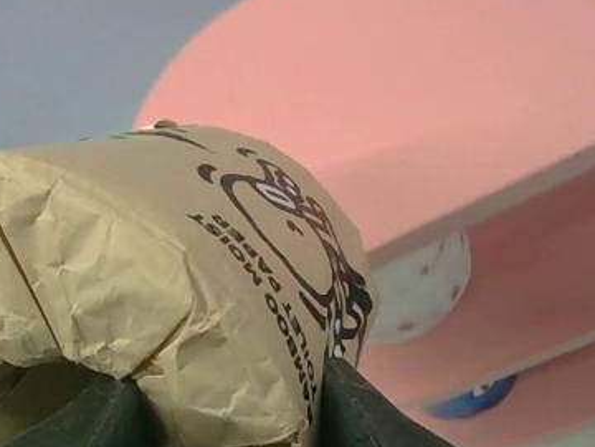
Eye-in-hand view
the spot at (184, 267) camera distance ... 11.3 cm
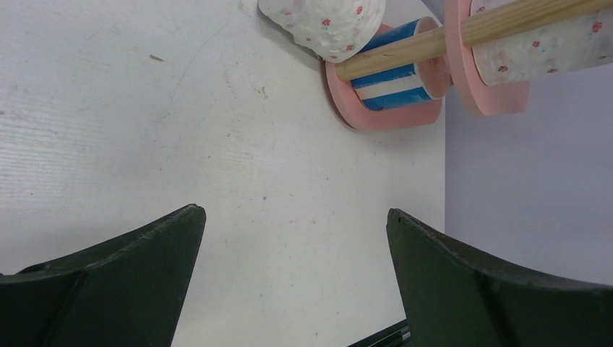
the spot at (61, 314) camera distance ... 6.3 cm
